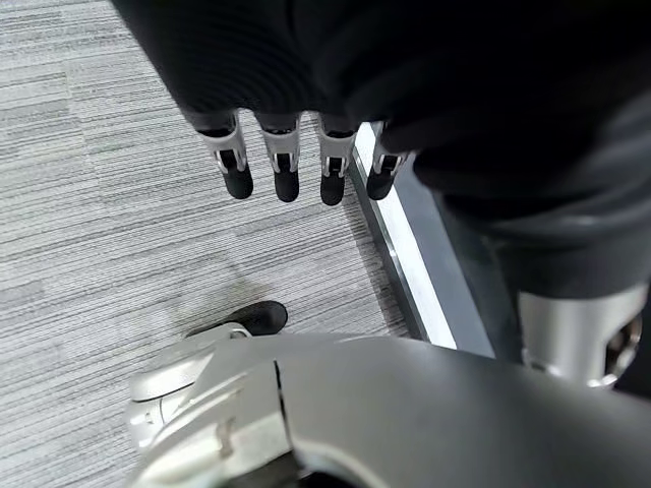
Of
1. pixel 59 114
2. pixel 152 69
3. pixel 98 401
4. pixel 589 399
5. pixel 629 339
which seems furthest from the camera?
pixel 152 69

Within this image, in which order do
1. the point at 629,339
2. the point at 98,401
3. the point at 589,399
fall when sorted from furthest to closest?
1. the point at 98,401
2. the point at 629,339
3. the point at 589,399

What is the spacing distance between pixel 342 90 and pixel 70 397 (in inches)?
25.47

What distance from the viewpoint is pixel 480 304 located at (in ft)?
1.831

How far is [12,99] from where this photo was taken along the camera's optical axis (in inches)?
21.46

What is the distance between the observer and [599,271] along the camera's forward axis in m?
0.081

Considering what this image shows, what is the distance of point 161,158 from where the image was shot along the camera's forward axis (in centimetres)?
59.4

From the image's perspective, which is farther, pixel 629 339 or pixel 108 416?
pixel 108 416

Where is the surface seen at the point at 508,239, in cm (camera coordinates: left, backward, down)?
(-4.3, -7.8, -0.6)

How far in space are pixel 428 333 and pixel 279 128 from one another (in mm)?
469

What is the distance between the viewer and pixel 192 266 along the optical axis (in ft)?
1.894

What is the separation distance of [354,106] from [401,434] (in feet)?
0.231

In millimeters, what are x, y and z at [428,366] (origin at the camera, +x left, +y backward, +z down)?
(-24, -79, 26)

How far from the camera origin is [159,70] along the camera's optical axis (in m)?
0.078

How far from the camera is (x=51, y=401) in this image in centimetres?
49.0

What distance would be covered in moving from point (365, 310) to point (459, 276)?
19.6cm

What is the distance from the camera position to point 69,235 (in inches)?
21.03

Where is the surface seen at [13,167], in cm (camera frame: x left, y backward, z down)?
(53.8, -52.8, -16.0)

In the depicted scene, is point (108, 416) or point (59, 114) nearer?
point (108, 416)

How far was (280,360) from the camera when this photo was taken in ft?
0.264

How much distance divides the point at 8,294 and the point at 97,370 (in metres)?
0.182

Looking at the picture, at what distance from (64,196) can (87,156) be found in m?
0.083

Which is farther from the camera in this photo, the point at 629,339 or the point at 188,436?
the point at 629,339
